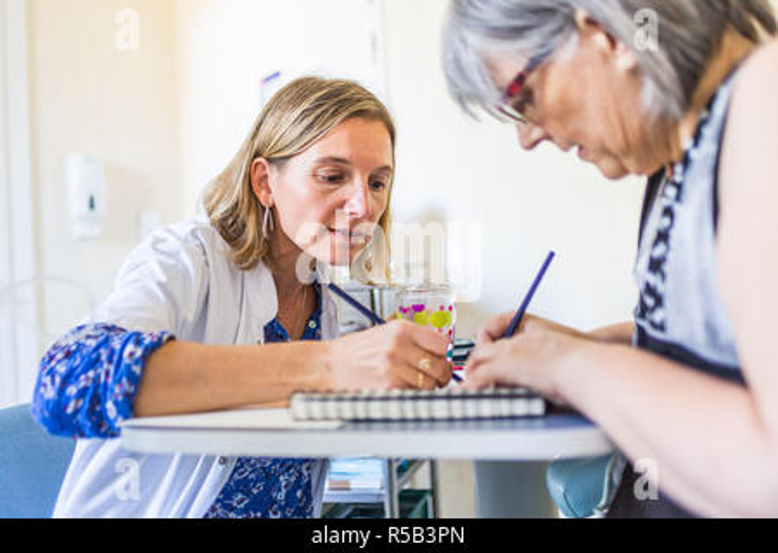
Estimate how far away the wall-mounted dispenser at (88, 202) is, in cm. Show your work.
Edge pixels: (84, 154), (89, 238)
Actual size ≈ 25.3 cm
Size in pixels = √((89 - 84)² + (238 - 154)²) = 84 px
Focal length ≈ 640 px
Depth = focal length · actual size / size in pixels = 640 · 25.3 / 84 = 192.8 cm
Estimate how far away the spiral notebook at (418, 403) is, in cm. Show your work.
Edge pixels: (290, 410), (547, 402)
Actual size ≈ 19.6 cm
Size in pixels = √((547 - 290)² + (410 - 402)²) = 257 px
Depth = focal length · actual size / size in pixels = 640 · 19.6 / 257 = 48.8 cm
